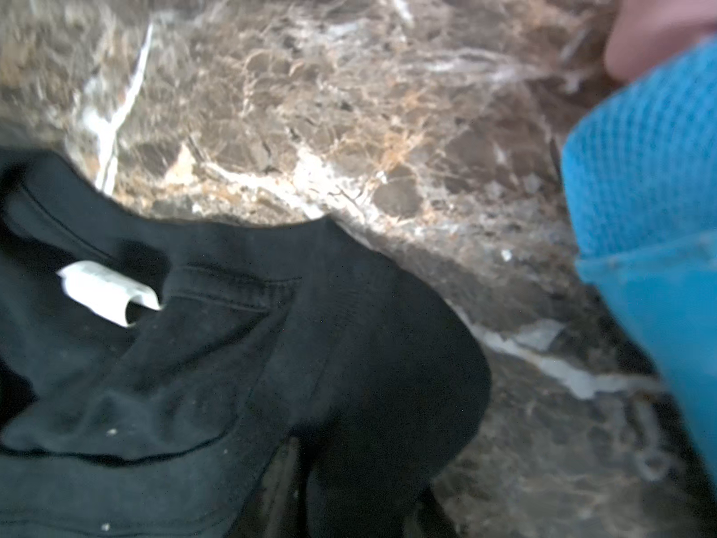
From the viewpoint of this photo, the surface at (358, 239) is 4.1 in away.
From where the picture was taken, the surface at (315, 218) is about 4.2 in away.
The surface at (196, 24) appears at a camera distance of 4.7 in.
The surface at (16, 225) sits 4.6 in from the camera.
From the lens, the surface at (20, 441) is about 4.1 in away.
